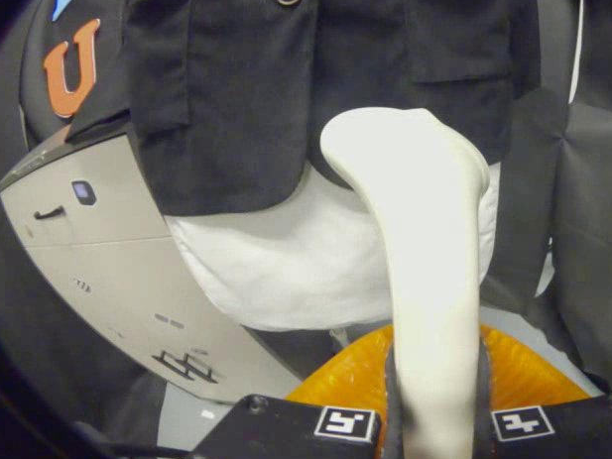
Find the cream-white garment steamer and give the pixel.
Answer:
[418, 235]

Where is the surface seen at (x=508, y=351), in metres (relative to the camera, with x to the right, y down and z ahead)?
(0.071, 0.058, 0.097)

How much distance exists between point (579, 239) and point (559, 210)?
107mm

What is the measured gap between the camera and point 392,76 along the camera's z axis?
0.22m

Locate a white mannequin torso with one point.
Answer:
(285,265)

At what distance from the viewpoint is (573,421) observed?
4.6 centimetres

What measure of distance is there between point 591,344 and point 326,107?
3.194ft

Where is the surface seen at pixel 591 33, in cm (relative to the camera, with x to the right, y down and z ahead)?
(58.1, -52.3, 35.9)

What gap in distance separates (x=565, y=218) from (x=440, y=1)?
29.37 inches

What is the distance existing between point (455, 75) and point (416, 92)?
0.04 metres

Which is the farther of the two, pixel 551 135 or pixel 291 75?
pixel 551 135

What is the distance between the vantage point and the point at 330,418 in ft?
0.25

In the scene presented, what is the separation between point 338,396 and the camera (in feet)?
0.31

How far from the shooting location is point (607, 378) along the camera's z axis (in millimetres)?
515

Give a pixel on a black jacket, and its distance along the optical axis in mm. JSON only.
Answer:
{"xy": [315, 37], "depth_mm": 219}

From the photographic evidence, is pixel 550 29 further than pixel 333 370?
Yes

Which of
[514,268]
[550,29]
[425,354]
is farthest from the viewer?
[514,268]

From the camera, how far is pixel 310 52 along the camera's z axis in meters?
0.22

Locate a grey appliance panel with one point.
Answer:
[117, 265]

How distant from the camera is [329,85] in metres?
0.24

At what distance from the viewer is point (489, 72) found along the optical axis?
0.659 feet
